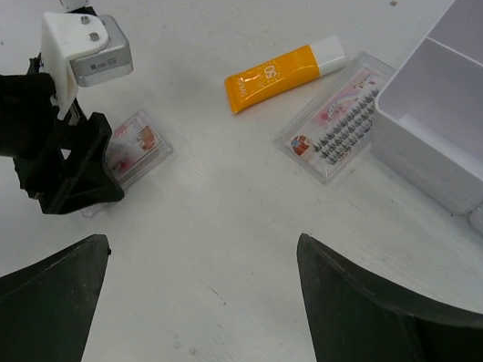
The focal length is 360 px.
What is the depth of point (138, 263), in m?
0.34
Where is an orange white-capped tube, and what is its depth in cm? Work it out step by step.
Position in the image: (285, 73)
Opposite edges: (228, 97), (341, 48)
Size in the image = sqrt((341 - 228)^2 + (97 - 48)^2) = 123 px
Physical size: about 11.5 cm
Depth = focal length * physical size / size in the image = 360 * 11.5 / 123 = 33.7 cm
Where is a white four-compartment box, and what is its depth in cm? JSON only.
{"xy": [445, 117], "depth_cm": 27.2}
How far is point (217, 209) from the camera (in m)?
0.34
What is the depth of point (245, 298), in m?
0.30
